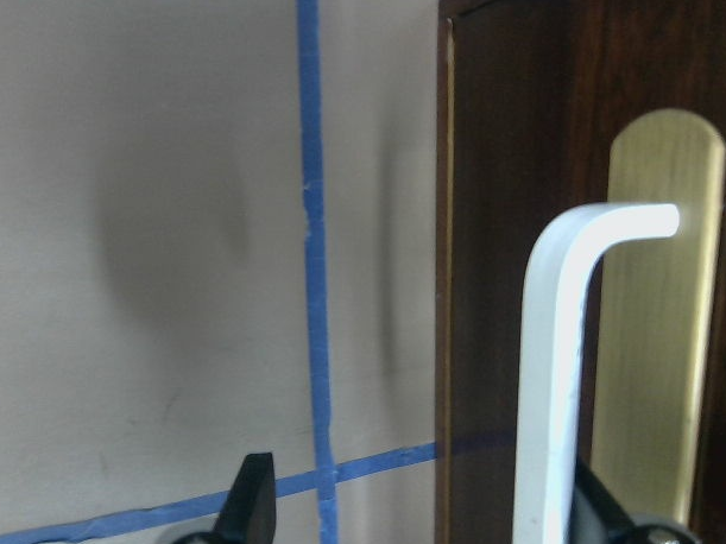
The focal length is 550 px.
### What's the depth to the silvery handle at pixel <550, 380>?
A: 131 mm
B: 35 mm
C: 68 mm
A

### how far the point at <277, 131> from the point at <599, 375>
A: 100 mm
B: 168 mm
B

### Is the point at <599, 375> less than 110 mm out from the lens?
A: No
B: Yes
A

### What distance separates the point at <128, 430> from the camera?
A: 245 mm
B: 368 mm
A

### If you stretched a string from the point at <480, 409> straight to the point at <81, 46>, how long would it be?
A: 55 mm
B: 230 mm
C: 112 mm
B

